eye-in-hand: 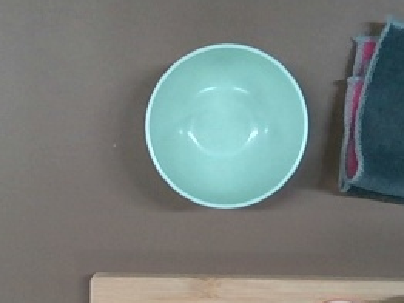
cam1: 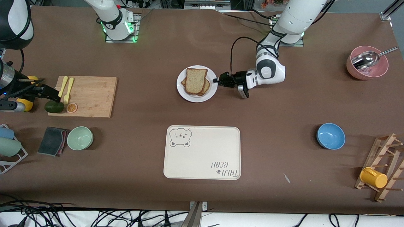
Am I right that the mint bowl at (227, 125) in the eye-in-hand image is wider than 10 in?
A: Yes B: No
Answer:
B
